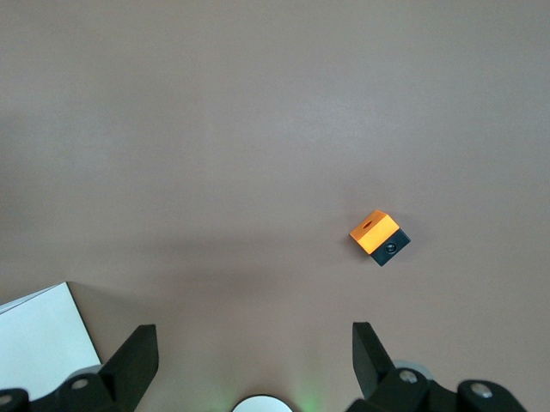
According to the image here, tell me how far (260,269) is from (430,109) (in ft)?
1.469

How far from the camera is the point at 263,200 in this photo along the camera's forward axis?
0.650m

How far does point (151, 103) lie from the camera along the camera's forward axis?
24.96 inches

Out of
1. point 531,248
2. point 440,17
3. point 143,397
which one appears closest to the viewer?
point 440,17

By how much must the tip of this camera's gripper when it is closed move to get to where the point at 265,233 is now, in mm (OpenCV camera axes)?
(-13, -9, 493)

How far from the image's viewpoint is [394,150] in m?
0.632

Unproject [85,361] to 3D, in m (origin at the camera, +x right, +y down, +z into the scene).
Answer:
(-0.376, 0.304, 0.647)

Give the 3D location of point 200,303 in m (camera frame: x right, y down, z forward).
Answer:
(-0.156, 0.196, 0.678)

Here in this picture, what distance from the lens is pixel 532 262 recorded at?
65.0 centimetres

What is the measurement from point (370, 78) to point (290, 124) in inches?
6.74

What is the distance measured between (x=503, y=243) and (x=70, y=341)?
2.817 ft

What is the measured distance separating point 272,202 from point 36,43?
0.541m

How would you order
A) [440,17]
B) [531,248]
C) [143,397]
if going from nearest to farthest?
1. [440,17]
2. [531,248]
3. [143,397]

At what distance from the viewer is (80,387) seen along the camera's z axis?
102mm

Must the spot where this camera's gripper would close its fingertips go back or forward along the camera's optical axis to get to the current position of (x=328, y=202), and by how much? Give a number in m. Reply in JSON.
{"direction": "forward", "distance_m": 0.483}

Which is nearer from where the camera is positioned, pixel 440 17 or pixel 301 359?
pixel 440 17

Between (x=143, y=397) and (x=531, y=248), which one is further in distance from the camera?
(x=143, y=397)

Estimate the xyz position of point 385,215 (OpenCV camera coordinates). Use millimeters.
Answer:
(187, 15, 575)

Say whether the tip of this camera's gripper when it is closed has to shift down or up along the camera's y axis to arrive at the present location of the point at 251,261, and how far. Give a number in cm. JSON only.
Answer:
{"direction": "down", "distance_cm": 4.8}

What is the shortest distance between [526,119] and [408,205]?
269mm

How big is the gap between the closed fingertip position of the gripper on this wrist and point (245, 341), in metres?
0.568

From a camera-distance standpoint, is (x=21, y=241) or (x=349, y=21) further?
(x=21, y=241)

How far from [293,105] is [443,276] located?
44.8 centimetres

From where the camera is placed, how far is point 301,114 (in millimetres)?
629

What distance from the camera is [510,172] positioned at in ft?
2.069

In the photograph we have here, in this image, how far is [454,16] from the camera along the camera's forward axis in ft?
1.970

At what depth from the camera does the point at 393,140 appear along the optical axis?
63.0cm
